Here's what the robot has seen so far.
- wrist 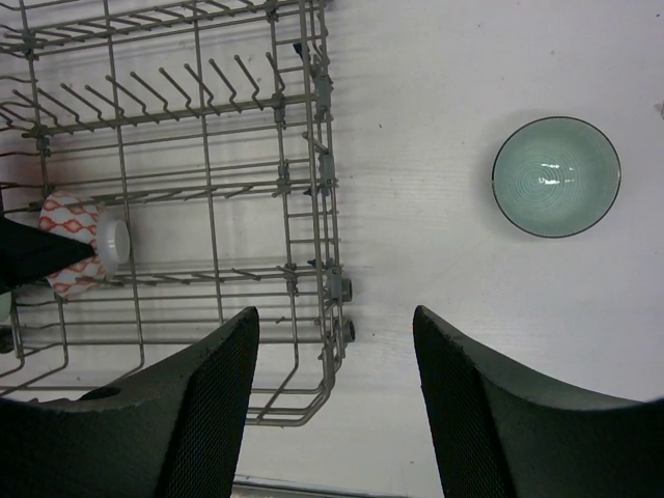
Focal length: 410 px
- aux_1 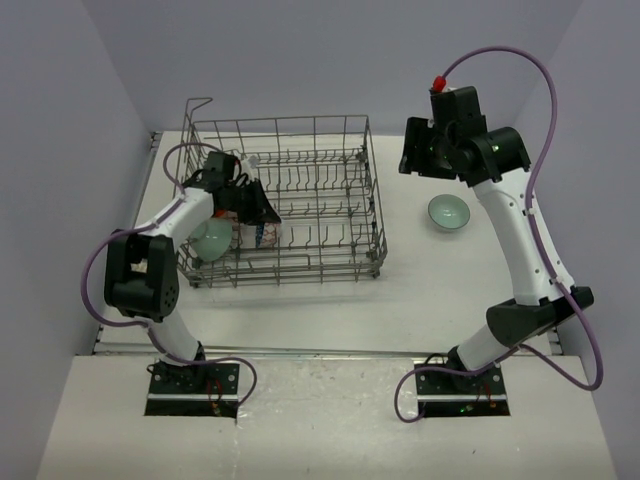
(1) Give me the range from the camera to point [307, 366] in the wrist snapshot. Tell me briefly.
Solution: Close to 48.8 cm.
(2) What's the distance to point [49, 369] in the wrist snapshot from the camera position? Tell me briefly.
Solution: Close to 54.7 cm.
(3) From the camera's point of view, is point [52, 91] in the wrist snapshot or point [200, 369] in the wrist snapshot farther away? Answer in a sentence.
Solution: That would be point [52, 91] in the wrist snapshot.
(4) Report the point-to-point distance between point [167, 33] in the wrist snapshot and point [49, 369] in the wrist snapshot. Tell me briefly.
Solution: roughly 46.4 cm
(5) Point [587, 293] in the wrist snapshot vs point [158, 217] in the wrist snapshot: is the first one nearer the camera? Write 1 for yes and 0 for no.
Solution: 1
